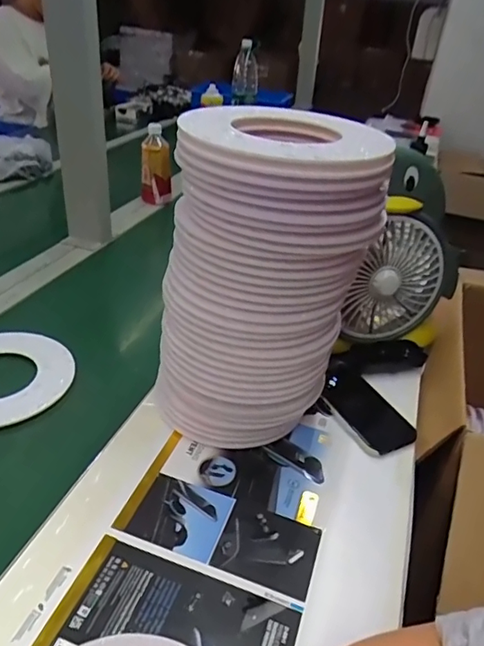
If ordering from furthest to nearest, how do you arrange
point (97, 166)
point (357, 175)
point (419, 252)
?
point (97, 166)
point (419, 252)
point (357, 175)

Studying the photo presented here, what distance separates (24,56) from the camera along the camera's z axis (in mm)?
1949

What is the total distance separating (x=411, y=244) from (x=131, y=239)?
1.903ft

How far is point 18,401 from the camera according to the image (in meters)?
0.628

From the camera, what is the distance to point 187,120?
1.475ft

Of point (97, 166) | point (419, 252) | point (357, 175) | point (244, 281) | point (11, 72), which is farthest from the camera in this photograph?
point (11, 72)

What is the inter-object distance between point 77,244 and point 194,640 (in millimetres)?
791

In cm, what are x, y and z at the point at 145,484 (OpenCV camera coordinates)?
(-10.3, 17.3, 54.2)

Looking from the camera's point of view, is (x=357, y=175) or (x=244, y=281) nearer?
(x=357, y=175)

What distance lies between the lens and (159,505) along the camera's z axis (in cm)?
52.2

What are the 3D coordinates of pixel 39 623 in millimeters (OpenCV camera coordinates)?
(-168, 248, 419)

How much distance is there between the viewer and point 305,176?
38.5 centimetres

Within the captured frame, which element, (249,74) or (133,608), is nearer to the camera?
(133,608)

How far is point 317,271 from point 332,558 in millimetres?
271

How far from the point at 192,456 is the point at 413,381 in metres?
0.341

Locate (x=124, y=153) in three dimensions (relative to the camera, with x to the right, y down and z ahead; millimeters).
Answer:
(-314, -451, 1350)

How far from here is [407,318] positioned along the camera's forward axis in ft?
2.508

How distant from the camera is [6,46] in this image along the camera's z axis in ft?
6.270

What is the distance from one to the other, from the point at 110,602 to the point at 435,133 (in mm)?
2600

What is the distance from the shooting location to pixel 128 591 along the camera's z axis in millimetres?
448

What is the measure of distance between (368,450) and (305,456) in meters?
0.076

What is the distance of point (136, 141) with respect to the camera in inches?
50.71

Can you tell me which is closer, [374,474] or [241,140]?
[241,140]
